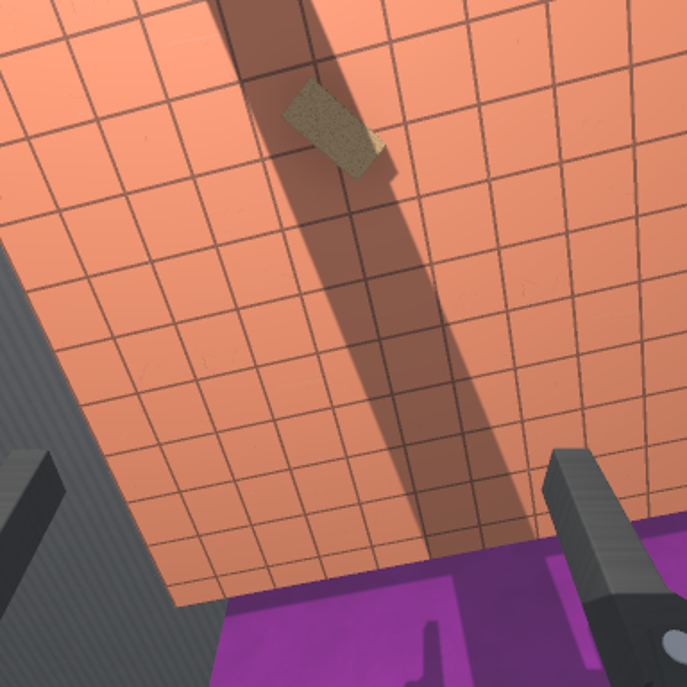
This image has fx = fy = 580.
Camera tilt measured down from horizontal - 67 deg
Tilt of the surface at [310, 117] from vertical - 90 deg
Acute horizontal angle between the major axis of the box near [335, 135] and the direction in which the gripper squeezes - 40 deg
